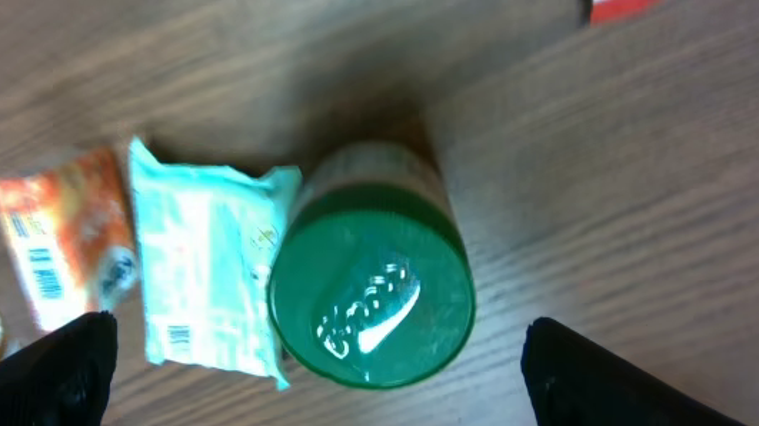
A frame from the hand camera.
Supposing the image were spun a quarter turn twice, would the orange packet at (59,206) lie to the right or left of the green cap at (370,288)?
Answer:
right
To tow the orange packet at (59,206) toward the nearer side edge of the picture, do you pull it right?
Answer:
no
